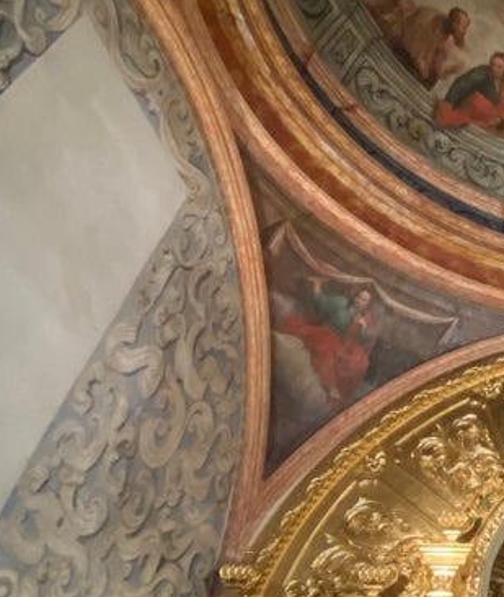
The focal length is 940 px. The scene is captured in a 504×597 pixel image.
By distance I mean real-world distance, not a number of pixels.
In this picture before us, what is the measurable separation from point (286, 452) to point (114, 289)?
3020 millimetres

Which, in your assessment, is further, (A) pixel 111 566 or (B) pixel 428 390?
(B) pixel 428 390

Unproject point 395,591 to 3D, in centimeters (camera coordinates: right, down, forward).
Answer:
(133, 270, 856)

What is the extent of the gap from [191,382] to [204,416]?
411mm

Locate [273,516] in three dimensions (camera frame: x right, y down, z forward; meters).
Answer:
(0.22, 2.22, 9.56)

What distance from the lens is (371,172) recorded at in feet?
32.9

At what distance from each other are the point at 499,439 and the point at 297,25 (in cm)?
486

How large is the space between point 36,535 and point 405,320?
4.79 metres

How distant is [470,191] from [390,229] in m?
1.21

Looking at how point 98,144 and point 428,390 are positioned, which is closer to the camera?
point 98,144

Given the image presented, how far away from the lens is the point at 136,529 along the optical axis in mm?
8367

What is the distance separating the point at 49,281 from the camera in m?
7.27

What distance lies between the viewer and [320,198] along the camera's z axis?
983 cm

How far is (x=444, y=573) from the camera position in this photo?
860 centimetres

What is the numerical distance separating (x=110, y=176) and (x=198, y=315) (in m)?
1.83

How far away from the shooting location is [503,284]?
34.2 feet

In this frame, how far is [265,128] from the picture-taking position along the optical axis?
31.1ft

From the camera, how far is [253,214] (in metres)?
9.59

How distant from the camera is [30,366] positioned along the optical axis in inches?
282

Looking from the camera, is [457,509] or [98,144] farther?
[457,509]

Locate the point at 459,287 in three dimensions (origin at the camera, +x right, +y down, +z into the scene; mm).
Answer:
(2310, -117, 10324)
